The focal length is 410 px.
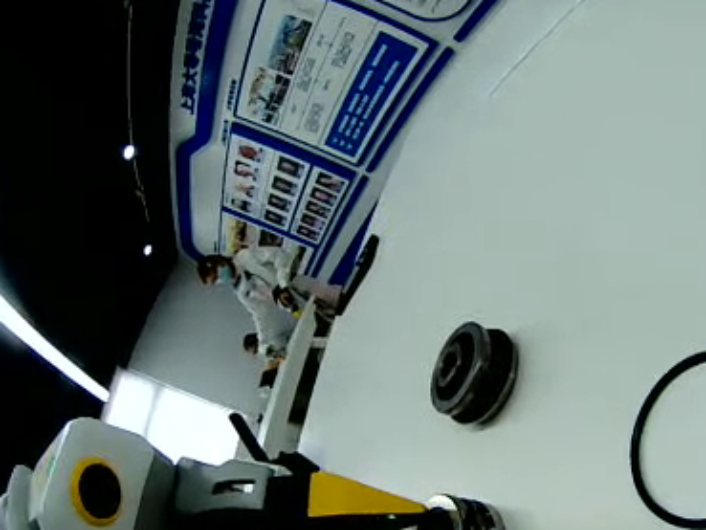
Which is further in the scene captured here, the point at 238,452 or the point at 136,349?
the point at 136,349

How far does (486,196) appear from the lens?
278 millimetres

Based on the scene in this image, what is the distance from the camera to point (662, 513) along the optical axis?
58 mm

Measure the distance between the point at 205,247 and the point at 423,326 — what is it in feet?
14.460

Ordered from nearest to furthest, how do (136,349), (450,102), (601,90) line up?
(601,90) < (450,102) < (136,349)

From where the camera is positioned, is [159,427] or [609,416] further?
[159,427]

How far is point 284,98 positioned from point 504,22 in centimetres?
218.2

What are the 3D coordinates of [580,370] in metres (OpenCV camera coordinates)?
(0.073, 0.032, 0.112)

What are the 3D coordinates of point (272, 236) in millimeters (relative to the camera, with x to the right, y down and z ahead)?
(-775, -292, 3848)

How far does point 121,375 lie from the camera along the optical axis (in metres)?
3.804

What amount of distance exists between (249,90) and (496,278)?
2808mm

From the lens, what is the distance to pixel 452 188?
379 millimetres

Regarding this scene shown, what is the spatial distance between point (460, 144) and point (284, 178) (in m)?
2.901

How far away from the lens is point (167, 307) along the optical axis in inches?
169.25

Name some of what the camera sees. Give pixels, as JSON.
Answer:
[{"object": "loose rubber ring", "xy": [705, 437]}]

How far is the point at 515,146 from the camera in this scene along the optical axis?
268 mm

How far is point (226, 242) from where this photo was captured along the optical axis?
4121 millimetres

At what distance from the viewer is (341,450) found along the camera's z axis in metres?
0.355
